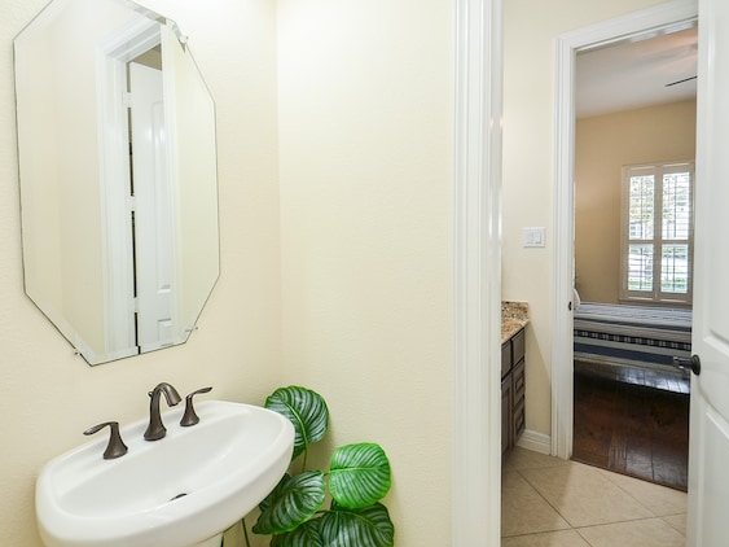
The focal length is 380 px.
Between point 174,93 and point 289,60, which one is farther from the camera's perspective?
point 289,60

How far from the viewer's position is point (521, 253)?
246cm

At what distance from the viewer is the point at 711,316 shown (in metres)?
1.12

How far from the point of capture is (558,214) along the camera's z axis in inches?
88.8

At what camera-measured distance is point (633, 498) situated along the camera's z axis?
6.32 feet

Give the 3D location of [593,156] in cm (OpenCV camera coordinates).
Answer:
(319, -163, 524)

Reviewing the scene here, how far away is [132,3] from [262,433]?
1.28 m

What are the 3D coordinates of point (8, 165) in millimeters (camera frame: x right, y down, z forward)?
(-793, -241, 832)

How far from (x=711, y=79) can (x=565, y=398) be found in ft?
5.90

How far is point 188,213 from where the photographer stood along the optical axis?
1.18 metres

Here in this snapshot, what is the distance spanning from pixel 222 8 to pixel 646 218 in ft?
18.3

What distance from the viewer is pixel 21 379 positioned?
847 mm

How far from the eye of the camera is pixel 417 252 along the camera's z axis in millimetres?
1186

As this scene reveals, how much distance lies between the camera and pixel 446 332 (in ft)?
3.76

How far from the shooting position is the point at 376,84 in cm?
123

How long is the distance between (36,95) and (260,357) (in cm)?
98

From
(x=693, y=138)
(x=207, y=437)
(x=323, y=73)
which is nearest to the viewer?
(x=207, y=437)

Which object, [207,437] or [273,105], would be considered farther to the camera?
[273,105]

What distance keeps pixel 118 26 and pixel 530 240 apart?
227cm

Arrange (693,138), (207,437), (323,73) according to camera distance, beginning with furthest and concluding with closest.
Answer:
(693,138), (323,73), (207,437)

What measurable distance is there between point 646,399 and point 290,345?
3191 mm

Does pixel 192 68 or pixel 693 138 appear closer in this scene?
pixel 192 68

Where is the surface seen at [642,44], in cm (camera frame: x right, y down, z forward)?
(233, -191, 316)
